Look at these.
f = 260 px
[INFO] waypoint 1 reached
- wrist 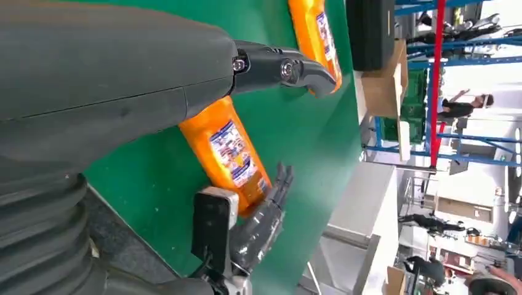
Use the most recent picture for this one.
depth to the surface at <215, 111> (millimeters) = 341
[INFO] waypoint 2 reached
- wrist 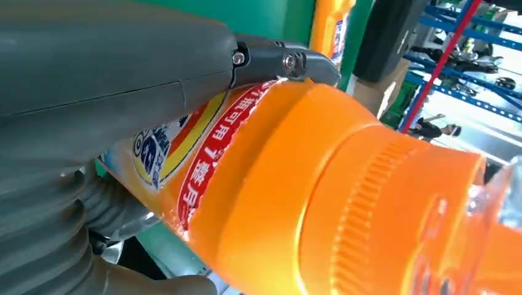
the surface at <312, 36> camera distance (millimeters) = 579
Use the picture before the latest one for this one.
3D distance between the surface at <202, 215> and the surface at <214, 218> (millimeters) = 19
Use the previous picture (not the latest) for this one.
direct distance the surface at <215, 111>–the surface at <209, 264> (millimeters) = 197
